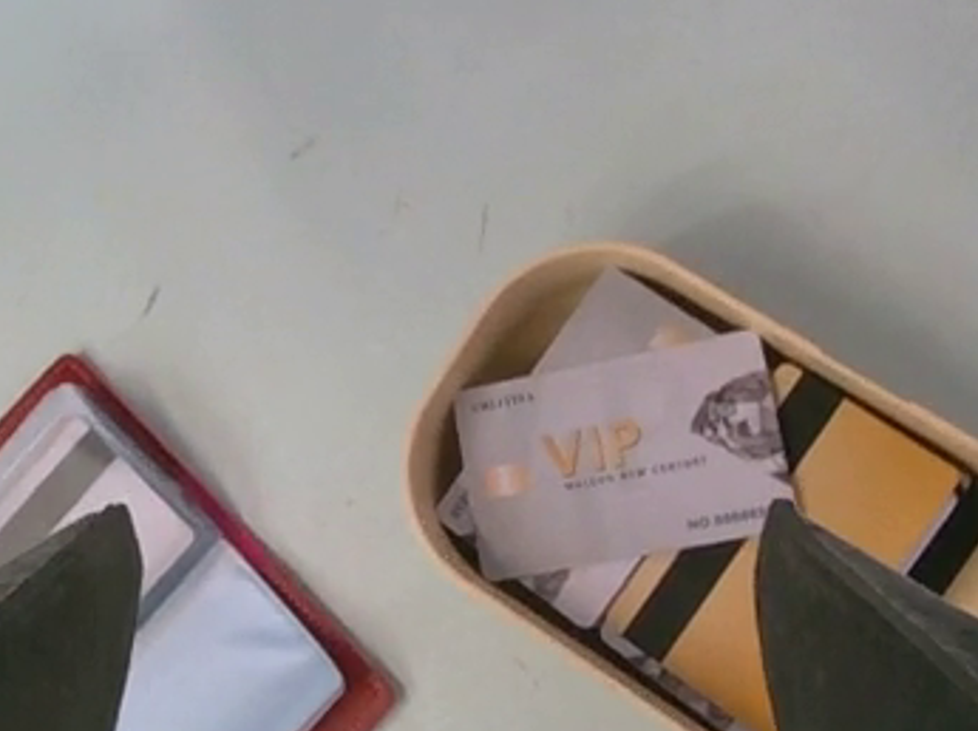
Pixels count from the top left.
If I'm looking through this camera, how far away is the gold card at <846, 500>?
A: 49.5cm
B: 20.3cm
C: 77.3cm
D: 31.7cm
D
So how long's the grey VIP card at <625, 463>?
A: 24.2cm
B: 5.5cm
C: 14.8cm
D: 9.0cm
D
More than 3cm wide: is that true of the grey VIP card at <625, 463>?
A: No
B: Yes
B
how far is the grey VIP card at <625, 463> from the gold card at <846, 500> in real life
A: 1.4cm
B: 5.8cm
C: 3.6cm
D: 2.3cm
B
